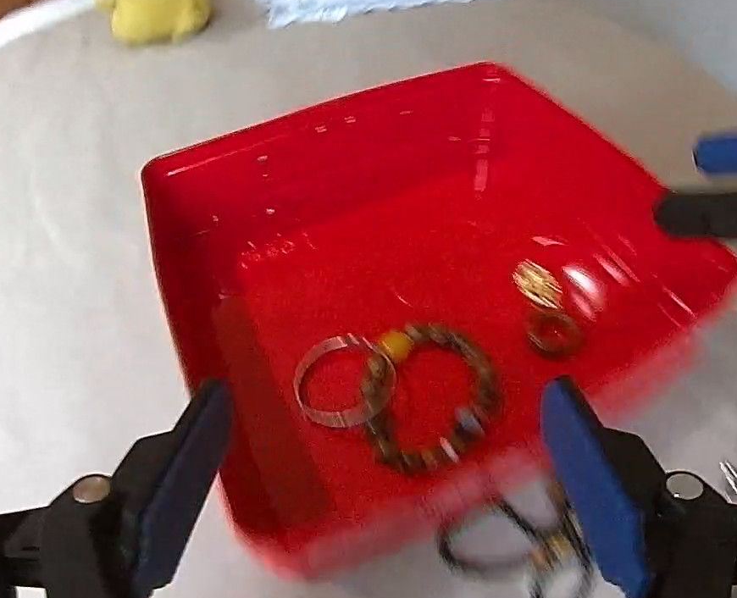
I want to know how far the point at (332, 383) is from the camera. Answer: 26.1 cm
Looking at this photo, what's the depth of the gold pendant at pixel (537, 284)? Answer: 28.8 cm
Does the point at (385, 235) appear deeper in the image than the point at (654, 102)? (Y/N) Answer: N
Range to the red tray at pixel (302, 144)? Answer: 31.8 cm
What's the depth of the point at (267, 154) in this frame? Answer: 31.1 cm
